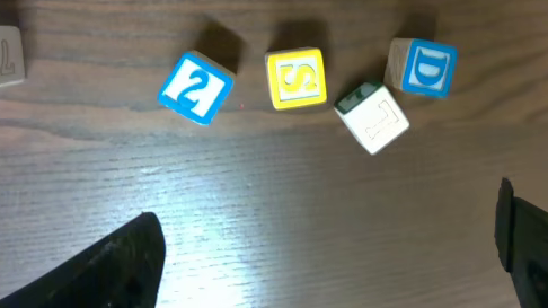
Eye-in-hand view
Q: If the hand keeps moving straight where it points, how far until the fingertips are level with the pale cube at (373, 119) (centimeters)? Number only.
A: 11.8
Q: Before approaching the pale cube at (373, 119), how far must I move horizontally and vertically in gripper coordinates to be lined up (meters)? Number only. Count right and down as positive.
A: 0.029, 0.025
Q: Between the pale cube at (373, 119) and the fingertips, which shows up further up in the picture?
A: the pale cube at (373, 119)
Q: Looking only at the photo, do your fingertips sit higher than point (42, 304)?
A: yes
